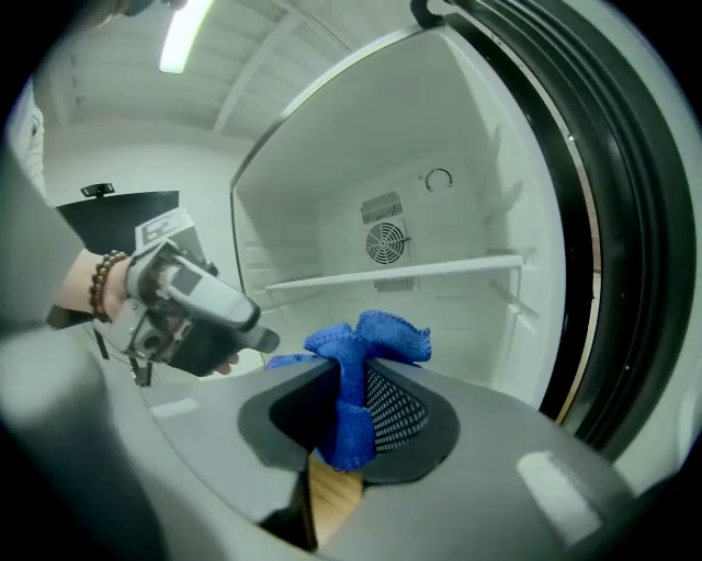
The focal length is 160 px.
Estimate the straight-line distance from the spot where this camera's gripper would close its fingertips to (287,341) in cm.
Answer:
26.2

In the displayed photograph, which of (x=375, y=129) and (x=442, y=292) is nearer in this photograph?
(x=375, y=129)

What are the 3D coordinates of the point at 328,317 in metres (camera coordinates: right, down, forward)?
(-0.066, 0.104, 0.418)

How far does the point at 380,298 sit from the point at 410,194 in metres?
0.221

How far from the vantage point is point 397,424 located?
0.065m

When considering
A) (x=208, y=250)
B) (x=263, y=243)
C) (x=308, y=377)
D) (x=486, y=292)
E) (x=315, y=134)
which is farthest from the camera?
(x=208, y=250)

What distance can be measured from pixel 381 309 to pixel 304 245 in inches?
9.05

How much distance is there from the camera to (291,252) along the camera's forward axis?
1.138 ft

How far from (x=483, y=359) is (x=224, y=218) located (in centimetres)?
198.9

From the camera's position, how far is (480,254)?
22.7 cm

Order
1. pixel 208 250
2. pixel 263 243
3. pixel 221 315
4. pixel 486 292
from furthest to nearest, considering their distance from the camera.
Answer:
pixel 208 250
pixel 263 243
pixel 486 292
pixel 221 315

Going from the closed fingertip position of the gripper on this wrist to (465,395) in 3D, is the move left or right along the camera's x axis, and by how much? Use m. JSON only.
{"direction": "right", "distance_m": 0.054}

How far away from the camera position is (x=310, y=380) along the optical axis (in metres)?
0.073

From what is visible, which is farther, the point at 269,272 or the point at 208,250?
the point at 208,250

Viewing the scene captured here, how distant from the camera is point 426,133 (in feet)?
0.616

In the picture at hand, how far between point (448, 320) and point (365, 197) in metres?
0.299

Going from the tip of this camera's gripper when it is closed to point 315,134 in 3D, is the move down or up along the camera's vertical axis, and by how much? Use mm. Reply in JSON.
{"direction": "up", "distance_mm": 242}

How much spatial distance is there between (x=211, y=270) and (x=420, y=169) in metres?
0.365

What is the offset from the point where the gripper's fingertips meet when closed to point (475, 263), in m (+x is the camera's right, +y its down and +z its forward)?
(0.099, -0.063, 0.003)

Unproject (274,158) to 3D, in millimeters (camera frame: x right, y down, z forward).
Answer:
(-120, -179, 204)

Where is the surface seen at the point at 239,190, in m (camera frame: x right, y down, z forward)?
(-0.213, -0.162, 0.252)

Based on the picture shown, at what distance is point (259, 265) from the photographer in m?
0.289

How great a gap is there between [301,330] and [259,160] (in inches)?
13.01

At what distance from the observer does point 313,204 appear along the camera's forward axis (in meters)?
0.400

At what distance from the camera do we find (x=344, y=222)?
375 mm

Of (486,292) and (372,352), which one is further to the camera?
(486,292)

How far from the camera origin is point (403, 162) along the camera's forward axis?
26.9 centimetres
